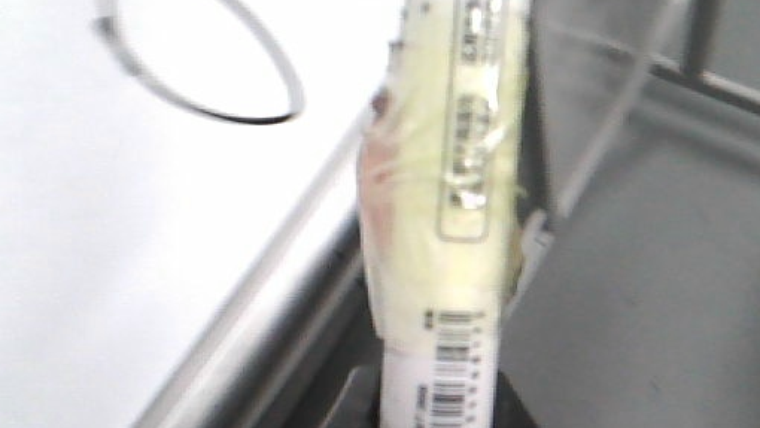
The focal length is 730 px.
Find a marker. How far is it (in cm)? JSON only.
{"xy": [440, 143], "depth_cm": 8.4}
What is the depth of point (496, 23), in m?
0.09
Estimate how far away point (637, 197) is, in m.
1.15
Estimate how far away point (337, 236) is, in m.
0.27
